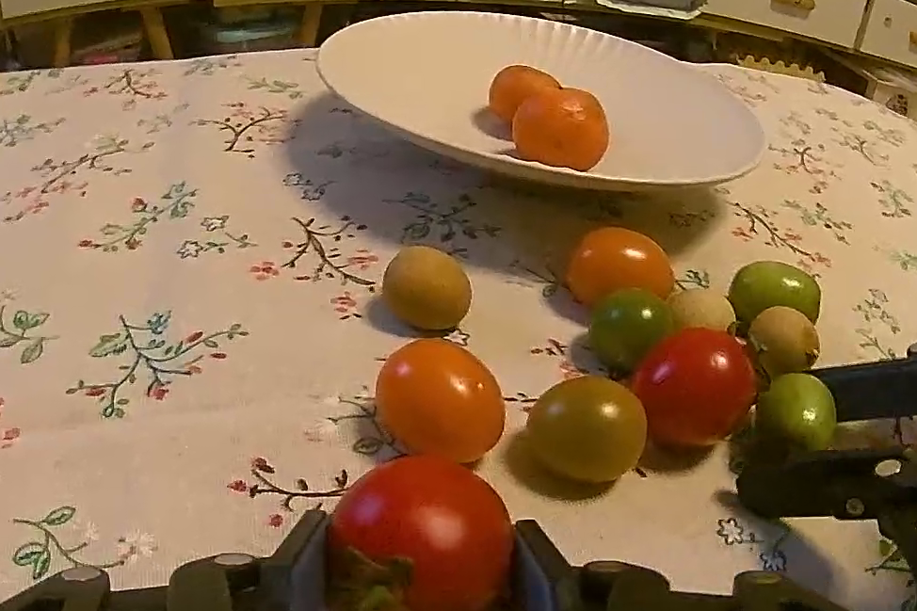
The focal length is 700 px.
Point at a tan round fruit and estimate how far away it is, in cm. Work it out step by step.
Location: (427, 290)
Endpoints: (387, 267), (468, 310)
Size in the image = √((468 - 387)² + (310 - 267)²) = 92 px
Real size ≈ 2.9 cm
Depth = focal length · real size / size in the image = 700 · 2.9 / 92 = 22.1 cm
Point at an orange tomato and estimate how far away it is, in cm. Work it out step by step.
Location: (438, 395)
Endpoints: (376, 387), (504, 410)
Size in the image = √((504 - 376)² + (410 - 387)²) = 130 px
Real size ≈ 3.4 cm
Depth = focal length · real size / size in the image = 700 · 3.4 / 130 = 18.3 cm
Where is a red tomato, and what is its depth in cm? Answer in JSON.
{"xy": [694, 383], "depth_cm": 18.1}
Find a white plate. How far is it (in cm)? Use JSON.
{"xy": [417, 72], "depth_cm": 33.7}
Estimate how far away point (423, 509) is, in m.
0.133
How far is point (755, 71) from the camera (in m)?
0.480
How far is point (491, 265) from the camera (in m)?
0.257
